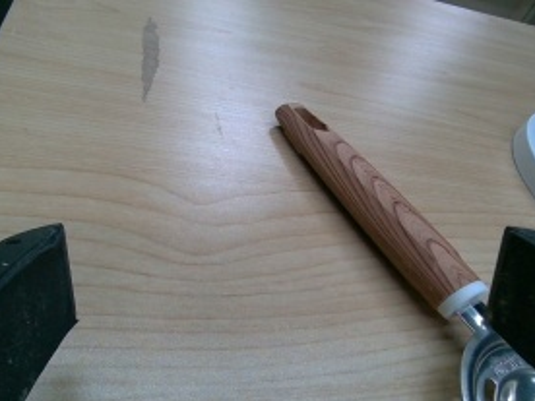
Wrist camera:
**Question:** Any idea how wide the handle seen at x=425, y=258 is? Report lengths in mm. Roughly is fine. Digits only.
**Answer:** 18

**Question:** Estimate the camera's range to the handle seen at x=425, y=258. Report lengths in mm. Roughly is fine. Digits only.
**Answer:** 147

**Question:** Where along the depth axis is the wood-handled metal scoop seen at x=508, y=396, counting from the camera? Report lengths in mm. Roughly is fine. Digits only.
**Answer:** 123

